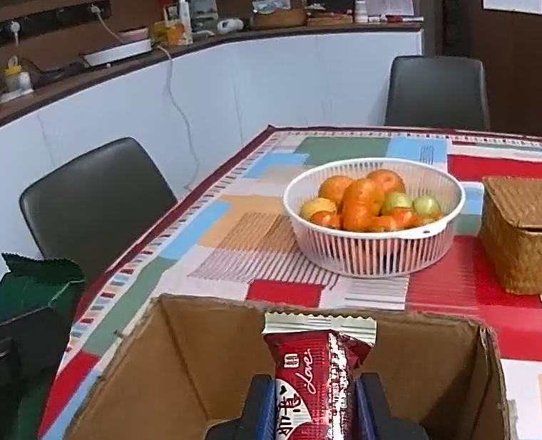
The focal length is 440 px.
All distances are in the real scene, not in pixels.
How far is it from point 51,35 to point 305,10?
116.0 centimetres

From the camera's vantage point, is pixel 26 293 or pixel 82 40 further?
pixel 82 40

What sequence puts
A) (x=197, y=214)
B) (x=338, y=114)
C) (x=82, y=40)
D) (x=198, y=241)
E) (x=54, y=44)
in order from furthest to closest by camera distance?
(x=338, y=114)
(x=82, y=40)
(x=54, y=44)
(x=197, y=214)
(x=198, y=241)

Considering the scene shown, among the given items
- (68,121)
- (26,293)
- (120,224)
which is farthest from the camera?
(68,121)

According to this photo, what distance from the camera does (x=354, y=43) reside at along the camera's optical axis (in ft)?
5.987

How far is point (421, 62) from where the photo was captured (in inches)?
61.90

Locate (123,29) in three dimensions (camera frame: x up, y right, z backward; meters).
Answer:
(0.926, -0.718, -1.901)

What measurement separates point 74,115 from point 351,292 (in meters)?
1.025

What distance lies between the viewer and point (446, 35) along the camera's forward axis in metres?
2.063

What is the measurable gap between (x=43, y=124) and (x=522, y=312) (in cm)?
117.6

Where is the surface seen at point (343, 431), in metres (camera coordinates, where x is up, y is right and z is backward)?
(-0.052, 0.017, -0.099)

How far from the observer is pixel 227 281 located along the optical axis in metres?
0.586

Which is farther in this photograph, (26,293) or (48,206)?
(48,206)

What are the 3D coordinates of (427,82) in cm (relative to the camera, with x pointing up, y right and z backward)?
(53.9, 58.4, -155.7)

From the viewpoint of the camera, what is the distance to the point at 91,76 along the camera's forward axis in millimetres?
1280

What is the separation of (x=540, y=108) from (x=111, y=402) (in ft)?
8.198

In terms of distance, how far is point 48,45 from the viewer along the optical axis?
58.61 inches

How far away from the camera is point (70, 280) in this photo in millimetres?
136

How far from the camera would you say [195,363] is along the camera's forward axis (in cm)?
33.9

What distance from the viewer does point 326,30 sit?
184.1cm

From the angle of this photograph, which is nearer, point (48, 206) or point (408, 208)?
point (408, 208)

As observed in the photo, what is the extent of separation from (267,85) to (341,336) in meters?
2.054

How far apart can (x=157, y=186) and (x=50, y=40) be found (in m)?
0.982
